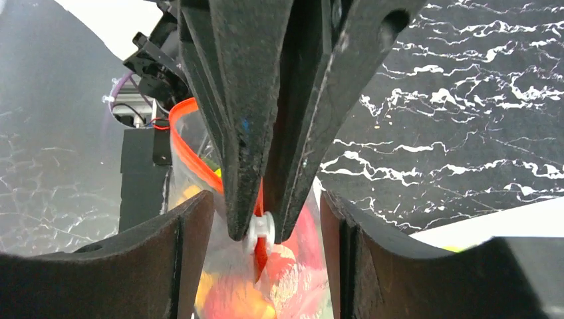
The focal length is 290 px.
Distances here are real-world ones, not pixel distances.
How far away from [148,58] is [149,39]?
0.017 metres

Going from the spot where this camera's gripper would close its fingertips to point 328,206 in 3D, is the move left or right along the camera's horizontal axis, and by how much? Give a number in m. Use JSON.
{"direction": "right", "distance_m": 0.028}

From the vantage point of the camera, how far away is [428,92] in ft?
1.529

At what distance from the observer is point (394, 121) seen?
443mm

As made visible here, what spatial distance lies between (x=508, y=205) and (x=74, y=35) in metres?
0.706

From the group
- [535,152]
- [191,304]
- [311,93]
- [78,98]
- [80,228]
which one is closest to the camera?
[311,93]

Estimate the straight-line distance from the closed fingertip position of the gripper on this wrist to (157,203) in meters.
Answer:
0.274

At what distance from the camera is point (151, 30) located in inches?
11.12

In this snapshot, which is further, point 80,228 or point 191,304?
point 80,228

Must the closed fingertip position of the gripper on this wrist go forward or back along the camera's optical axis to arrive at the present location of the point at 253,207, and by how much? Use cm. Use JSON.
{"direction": "back", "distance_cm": 5.4}

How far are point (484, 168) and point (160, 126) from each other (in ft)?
1.577

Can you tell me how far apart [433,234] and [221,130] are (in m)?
0.218

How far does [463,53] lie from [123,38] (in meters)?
0.525

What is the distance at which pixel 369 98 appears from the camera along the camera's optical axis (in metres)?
0.452

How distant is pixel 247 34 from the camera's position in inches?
2.40

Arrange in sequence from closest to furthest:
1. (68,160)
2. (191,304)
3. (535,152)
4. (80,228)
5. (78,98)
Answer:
(191,304) → (80,228) → (68,160) → (78,98) → (535,152)

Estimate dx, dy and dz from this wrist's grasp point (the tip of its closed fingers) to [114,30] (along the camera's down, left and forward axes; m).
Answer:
(-0.143, 0.152, 0.122)

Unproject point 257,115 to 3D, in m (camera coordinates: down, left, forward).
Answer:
(-0.012, 0.006, 0.074)

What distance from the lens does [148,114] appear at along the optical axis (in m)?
0.417

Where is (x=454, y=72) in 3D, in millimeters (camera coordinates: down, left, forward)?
(-153, -292, 484)

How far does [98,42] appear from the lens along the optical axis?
1.464 feet

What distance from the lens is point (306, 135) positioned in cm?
8.1

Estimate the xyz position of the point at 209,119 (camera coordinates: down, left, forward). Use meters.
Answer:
(-0.016, 0.028, 0.110)

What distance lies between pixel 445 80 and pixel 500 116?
10.4 cm

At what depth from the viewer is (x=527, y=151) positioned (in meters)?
0.447

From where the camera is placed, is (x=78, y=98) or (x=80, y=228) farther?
(x=78, y=98)

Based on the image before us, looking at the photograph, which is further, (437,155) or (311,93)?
(437,155)
